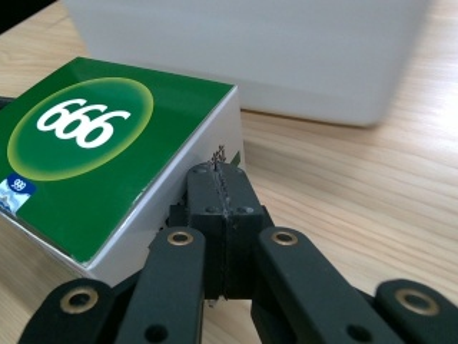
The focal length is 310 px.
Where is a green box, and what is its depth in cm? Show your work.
Pixel: (79, 156)
Edges: (23, 229), (172, 74)
Apparent size = sqrt((172 - 23)^2 + (229 - 74)^2) = 215 px
Real size: about 7.7 cm
Depth = focal length * real size / apparent size = 310 * 7.7 / 215 = 11.1 cm
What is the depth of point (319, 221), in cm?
15.0
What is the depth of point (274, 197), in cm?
16.4
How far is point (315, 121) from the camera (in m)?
0.193
